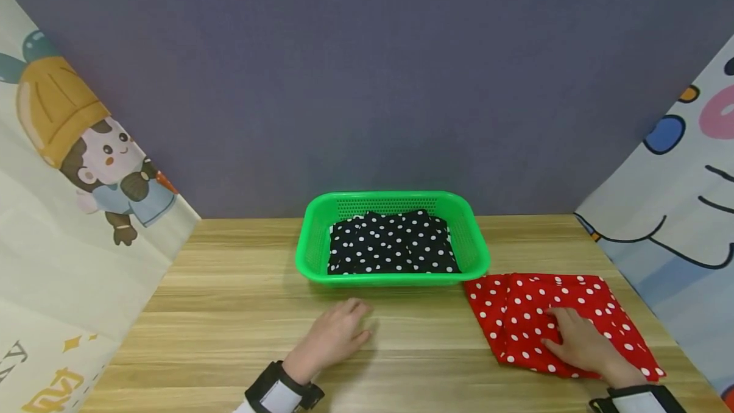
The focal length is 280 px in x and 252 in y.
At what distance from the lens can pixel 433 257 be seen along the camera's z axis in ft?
1.911

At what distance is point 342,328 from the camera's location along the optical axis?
41.3cm

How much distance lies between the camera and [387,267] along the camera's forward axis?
0.567m

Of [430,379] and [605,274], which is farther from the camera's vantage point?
[605,274]

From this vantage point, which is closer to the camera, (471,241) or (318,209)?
(471,241)

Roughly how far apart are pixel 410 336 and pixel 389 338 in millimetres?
39

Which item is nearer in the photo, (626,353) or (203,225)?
(626,353)

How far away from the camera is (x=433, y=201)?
694mm

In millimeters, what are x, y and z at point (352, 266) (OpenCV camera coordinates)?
(-28, 135, 573)

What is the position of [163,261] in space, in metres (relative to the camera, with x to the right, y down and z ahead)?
(-0.441, 0.132, 0.618)

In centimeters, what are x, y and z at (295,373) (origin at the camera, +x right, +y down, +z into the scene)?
(-9.0, 23.6, 35.7)

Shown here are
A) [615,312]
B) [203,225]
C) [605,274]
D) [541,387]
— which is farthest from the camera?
[203,225]

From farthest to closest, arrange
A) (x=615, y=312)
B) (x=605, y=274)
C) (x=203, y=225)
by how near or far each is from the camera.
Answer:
(x=203, y=225) → (x=605, y=274) → (x=615, y=312)

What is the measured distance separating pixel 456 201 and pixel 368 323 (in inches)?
13.51

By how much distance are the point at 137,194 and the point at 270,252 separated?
29.0cm

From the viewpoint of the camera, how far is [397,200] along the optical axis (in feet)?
2.286

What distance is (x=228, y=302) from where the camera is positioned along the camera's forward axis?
571mm

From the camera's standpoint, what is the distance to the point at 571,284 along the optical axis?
0.575 metres

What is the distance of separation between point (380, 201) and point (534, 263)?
38.1 centimetres

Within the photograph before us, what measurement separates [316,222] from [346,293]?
0.619 feet

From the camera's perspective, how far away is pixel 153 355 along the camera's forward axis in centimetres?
49.5

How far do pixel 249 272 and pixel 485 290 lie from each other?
0.507 meters

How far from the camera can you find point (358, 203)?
70.5 cm
